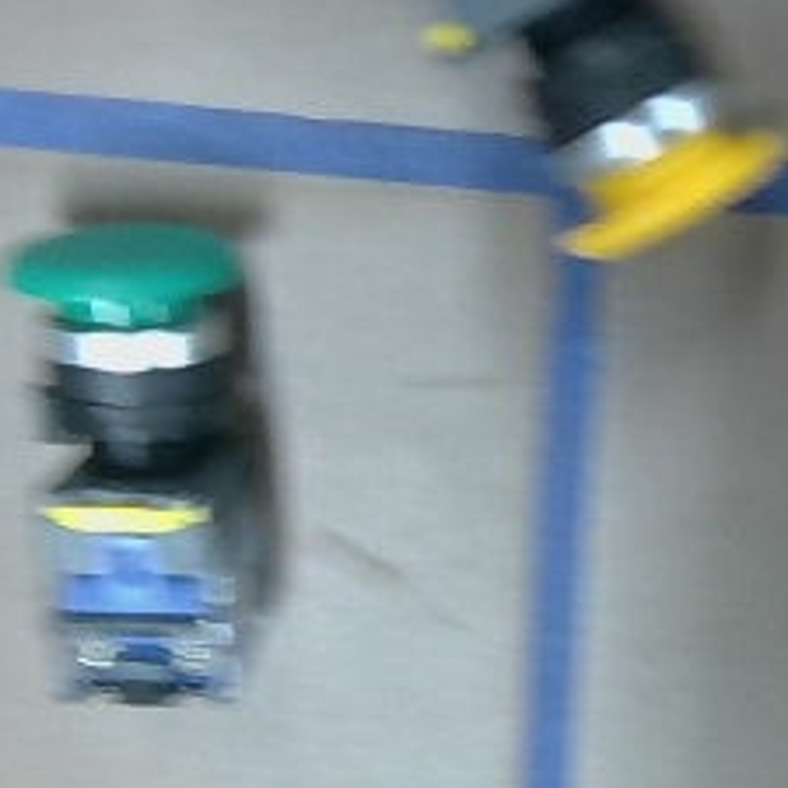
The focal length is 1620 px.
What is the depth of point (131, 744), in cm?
32.2
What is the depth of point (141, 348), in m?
0.265
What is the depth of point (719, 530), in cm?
30.6
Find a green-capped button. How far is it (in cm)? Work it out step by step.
Position in the image: (120, 271)
Edge pixels: (8, 276), (239, 276)
Size in the image = 239 - 8 = 231 px
Real size ≈ 3.7 cm
Depth = focal length × real size / size in the image = 1620 × 3.7 / 231 = 25.9 cm
